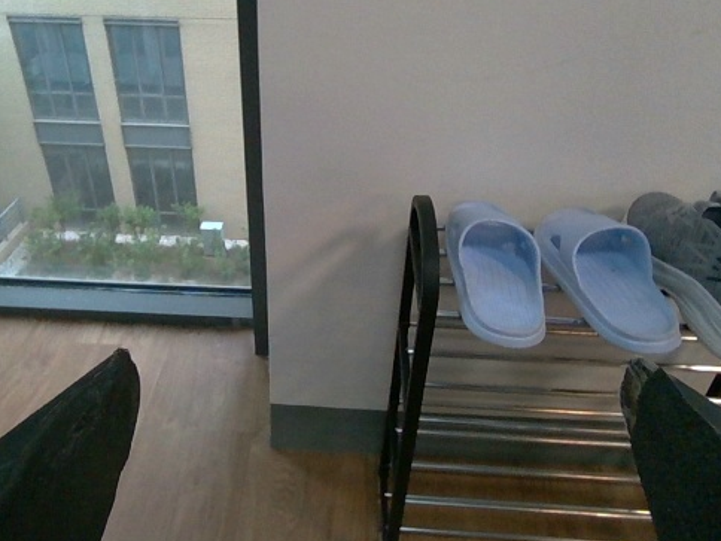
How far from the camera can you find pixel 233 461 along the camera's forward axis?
3.317ft

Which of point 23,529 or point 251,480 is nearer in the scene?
point 23,529

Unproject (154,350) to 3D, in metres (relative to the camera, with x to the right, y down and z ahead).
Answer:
(-0.430, 0.167, 1.219)

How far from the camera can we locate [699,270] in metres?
0.55

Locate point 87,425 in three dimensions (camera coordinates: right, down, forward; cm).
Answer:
(-3.7, 2.1, 7.9)

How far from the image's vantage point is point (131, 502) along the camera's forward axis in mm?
935

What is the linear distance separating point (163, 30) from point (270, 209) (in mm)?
499

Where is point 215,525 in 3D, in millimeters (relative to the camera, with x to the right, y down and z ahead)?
(-224, 391, 912)

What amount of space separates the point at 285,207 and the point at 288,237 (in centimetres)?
4.1

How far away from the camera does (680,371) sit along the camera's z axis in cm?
69.8

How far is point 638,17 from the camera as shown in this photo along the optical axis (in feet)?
1.81

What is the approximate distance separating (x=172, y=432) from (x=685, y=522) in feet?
3.52

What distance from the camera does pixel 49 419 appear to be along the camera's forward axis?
7.7 centimetres

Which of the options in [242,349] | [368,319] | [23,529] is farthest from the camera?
[242,349]

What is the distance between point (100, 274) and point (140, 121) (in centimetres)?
41.6

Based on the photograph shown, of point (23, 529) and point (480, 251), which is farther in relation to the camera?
point (480, 251)

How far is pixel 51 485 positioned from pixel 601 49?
60.9 cm

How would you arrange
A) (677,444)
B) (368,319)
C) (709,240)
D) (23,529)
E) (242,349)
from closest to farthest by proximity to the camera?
(23,529), (677,444), (709,240), (368,319), (242,349)

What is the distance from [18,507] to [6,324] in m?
1.46

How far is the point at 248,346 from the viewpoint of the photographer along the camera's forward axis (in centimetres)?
123.7

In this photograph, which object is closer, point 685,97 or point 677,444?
point 677,444

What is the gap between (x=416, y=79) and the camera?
0.59 metres

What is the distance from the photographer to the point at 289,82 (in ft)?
1.97
